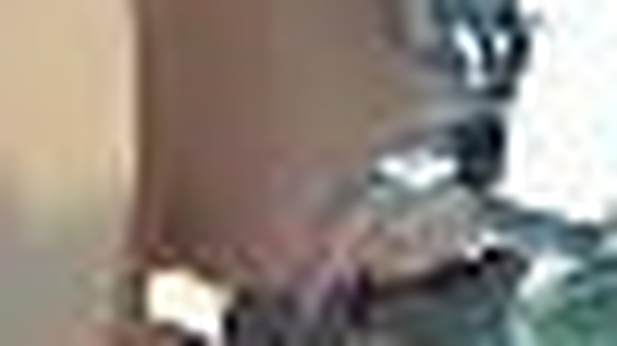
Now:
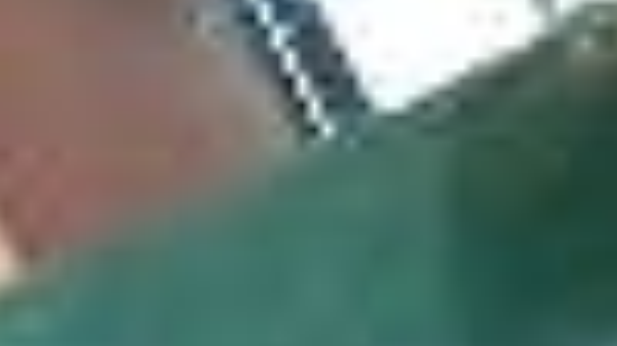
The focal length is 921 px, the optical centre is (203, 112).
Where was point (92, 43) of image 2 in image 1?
out of view
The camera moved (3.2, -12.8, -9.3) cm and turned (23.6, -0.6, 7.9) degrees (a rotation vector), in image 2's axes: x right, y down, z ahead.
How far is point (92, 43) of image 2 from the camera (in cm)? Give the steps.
In image 1: out of view, so can't triangulate
Depth ≈ 262.0 cm
